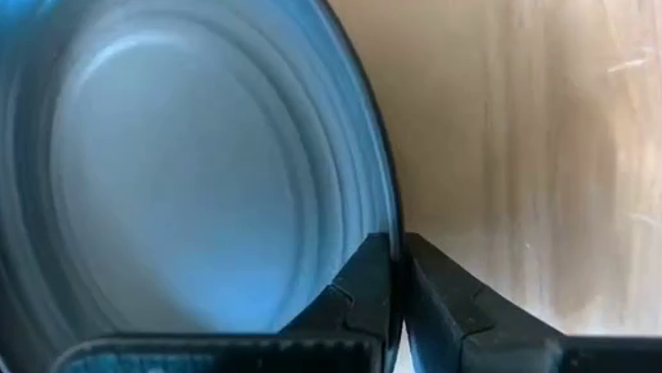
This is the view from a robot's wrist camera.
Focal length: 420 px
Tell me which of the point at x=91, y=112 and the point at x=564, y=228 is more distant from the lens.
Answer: The point at x=91, y=112
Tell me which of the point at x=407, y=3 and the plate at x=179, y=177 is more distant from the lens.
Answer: The plate at x=179, y=177
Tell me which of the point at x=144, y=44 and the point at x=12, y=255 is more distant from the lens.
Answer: The point at x=12, y=255
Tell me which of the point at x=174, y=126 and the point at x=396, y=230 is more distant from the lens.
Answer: The point at x=174, y=126
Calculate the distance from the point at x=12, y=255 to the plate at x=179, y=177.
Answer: 8 centimetres
